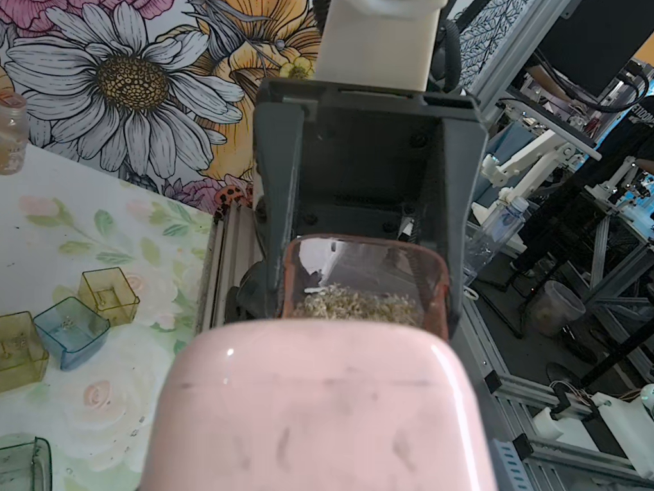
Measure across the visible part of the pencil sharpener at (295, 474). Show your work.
Physical span ≈ 4.8 cm
Opposite edges: (142, 474), (493, 474)
Span in pixels = 493 − 142 = 351 px
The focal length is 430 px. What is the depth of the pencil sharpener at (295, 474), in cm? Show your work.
Depth = focal length × physical span / span in pixels = 430 × 4.8 / 351 = 5.9 cm
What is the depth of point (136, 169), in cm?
74.6
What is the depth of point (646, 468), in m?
0.763
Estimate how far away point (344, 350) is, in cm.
6.8
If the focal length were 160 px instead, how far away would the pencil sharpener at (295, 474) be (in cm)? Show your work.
Depth = focal length × physical span / span in pixels = 160 × 4.8 / 351 = 2.2 cm
